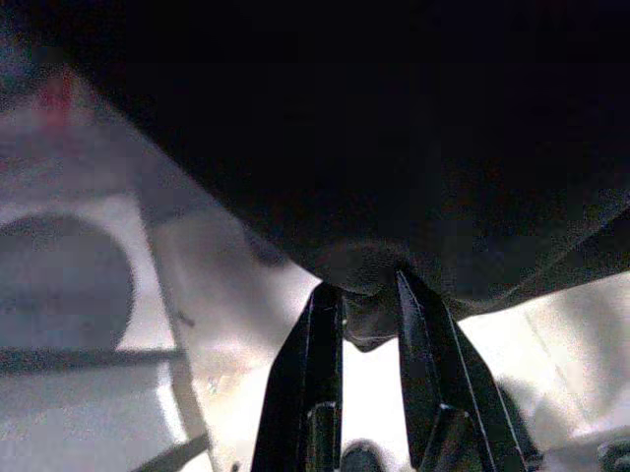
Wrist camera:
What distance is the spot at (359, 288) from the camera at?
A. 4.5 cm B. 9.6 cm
B. 9.6 cm
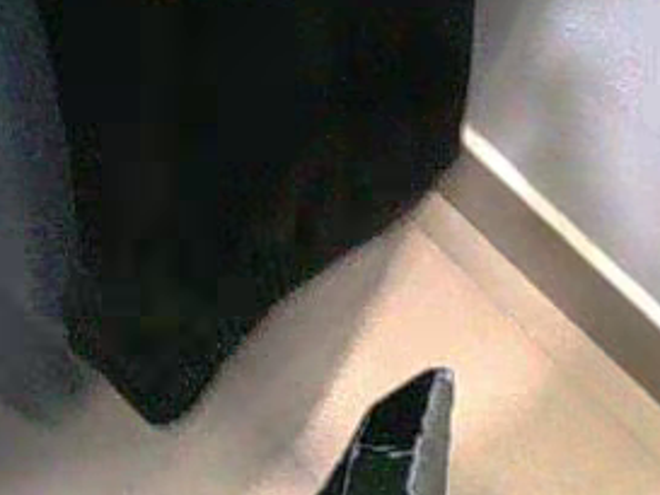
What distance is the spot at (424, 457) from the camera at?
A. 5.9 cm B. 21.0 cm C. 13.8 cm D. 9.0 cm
D. 9.0 cm
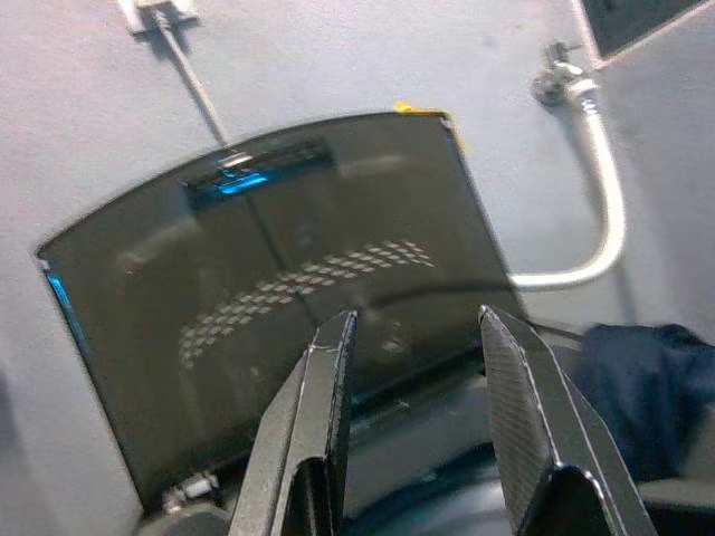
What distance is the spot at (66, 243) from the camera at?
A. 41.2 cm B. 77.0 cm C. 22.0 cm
A. 41.2 cm
